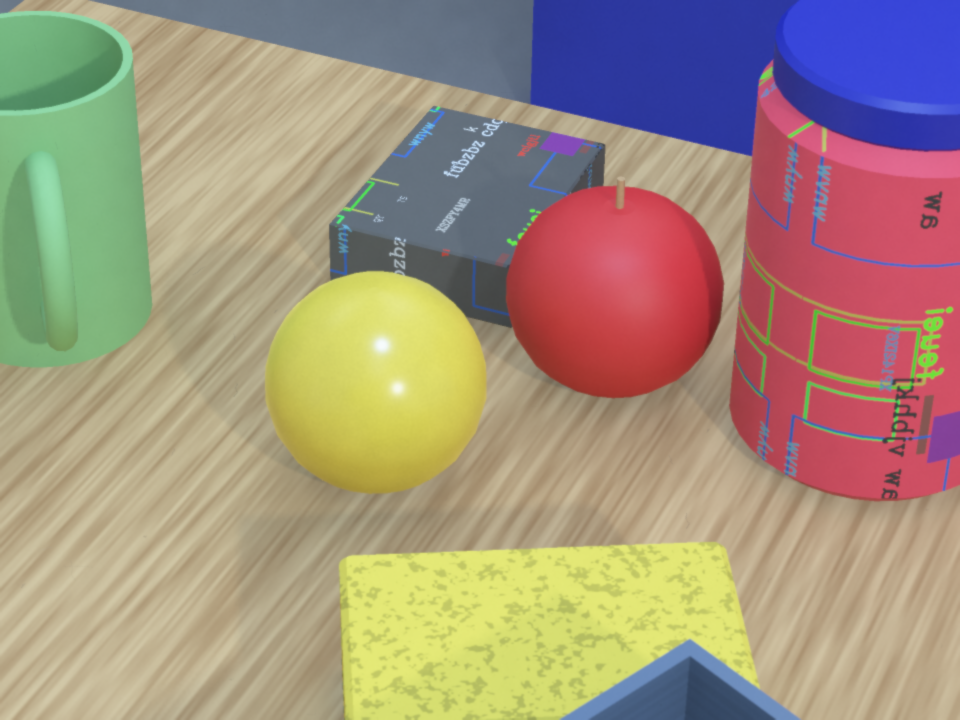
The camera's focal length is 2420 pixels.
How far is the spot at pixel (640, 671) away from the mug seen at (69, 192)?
11.0 inches
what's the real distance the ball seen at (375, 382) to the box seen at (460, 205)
5.7 inches
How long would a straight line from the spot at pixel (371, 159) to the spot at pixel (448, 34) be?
75.2 inches
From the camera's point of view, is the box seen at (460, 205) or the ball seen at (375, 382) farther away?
The box
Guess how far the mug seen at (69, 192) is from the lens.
29.6 inches
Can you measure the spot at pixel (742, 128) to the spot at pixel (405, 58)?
17.3 inches
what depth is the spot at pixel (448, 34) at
109.6 inches
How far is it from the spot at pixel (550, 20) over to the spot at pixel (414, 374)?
73.5 inches
